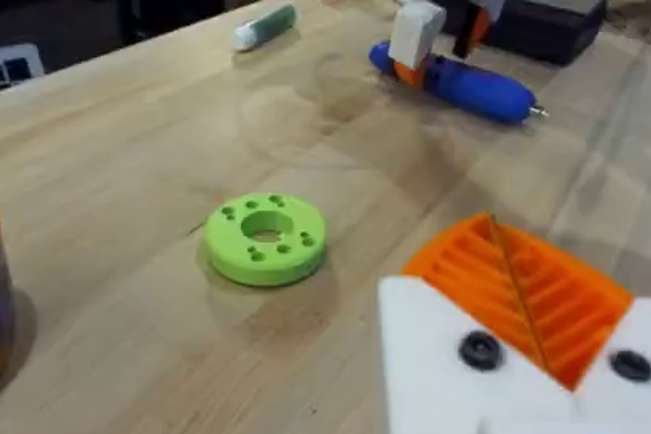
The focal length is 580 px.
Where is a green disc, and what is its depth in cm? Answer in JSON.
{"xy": [265, 227], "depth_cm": 43.9}
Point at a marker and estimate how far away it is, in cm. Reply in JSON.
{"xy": [265, 27], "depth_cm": 75.1}
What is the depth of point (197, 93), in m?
0.63
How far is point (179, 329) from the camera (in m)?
0.36
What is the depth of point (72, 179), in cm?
48.4
